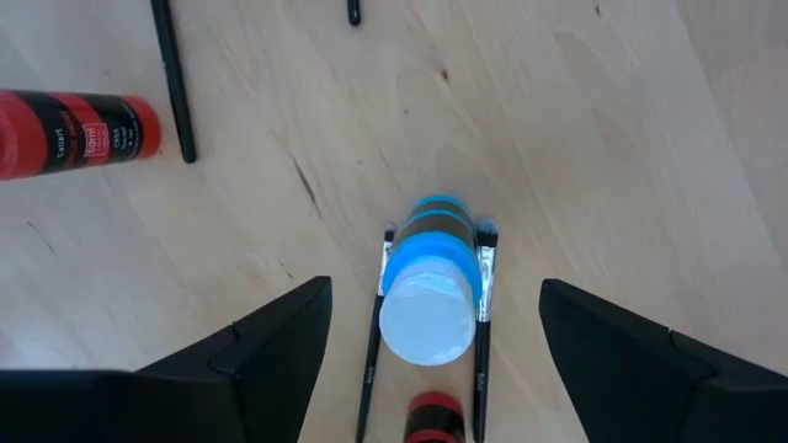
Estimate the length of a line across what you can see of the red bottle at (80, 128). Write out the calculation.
Real span ~ 3.2 cm
Opposite edges: (80, 94), (80, 166)
Span in pixels = 166 - 94 = 72 px
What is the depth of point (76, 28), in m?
0.20
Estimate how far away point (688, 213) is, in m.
0.19
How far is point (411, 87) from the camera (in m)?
0.19
